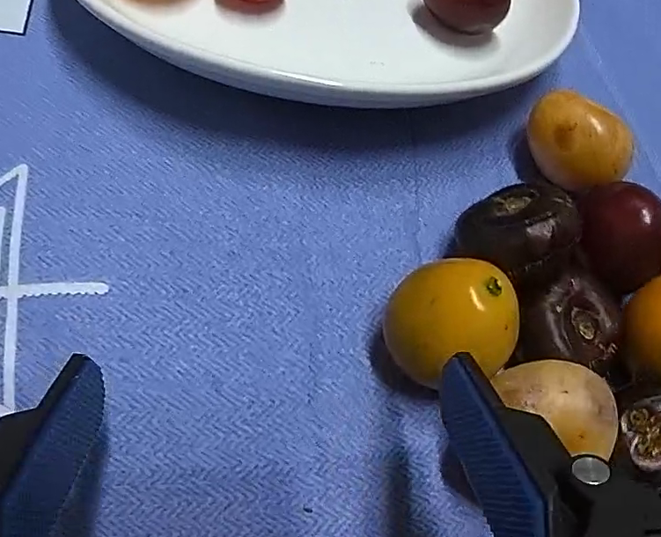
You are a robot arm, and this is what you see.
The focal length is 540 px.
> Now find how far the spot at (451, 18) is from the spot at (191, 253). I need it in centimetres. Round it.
Roughly 15 centimetres
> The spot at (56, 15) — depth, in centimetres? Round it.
Roughly 20 centimetres
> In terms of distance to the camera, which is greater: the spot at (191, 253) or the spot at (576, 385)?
The spot at (191, 253)
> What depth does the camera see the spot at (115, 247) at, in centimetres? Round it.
Roughly 16 centimetres
